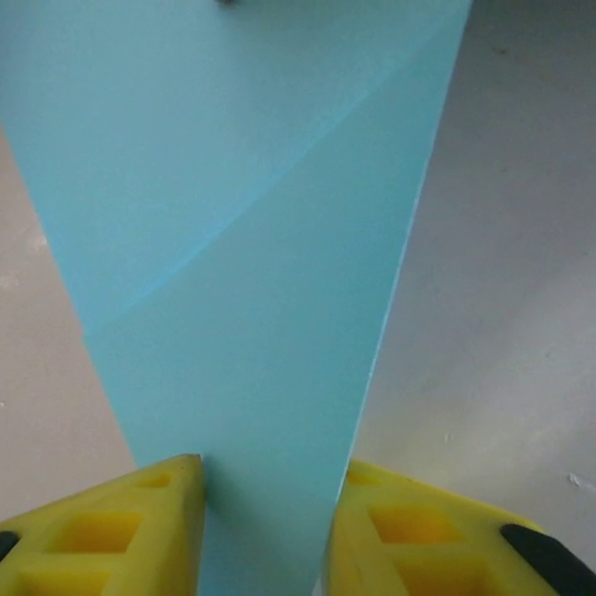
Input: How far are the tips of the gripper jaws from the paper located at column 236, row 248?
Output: About 4.7 centimetres.
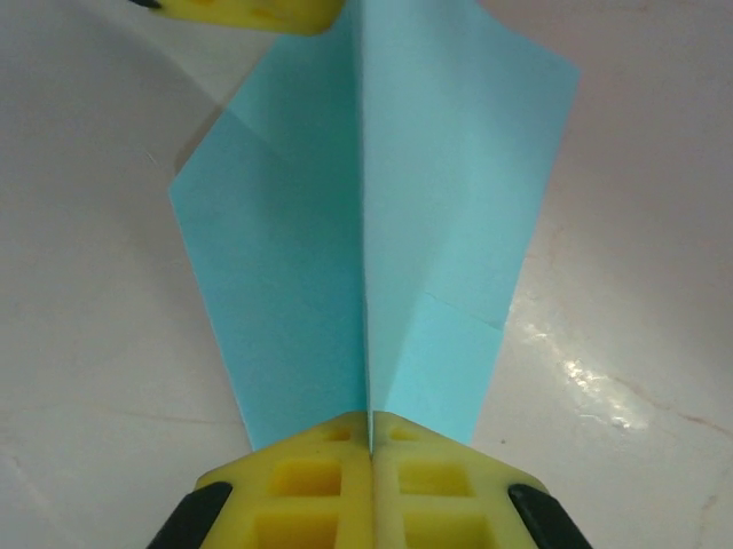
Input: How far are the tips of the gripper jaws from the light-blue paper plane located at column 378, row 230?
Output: About 5.6 centimetres.
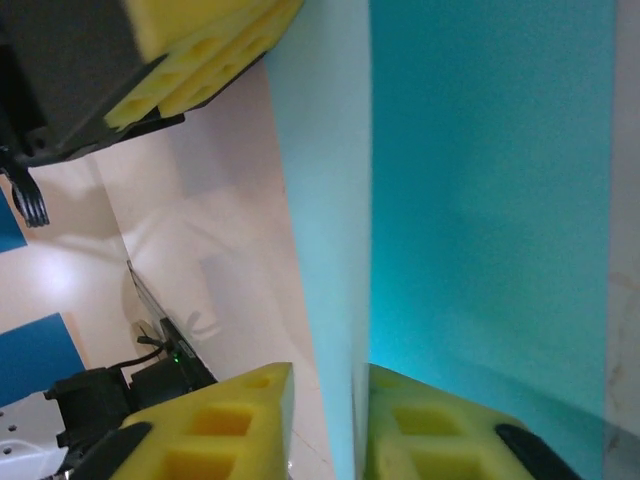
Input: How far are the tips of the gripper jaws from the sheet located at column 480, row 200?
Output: About 5.4 centimetres.
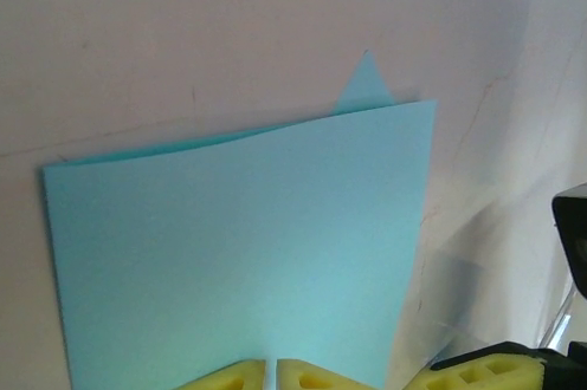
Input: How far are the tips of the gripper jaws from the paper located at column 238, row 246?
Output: About 3.2 centimetres.
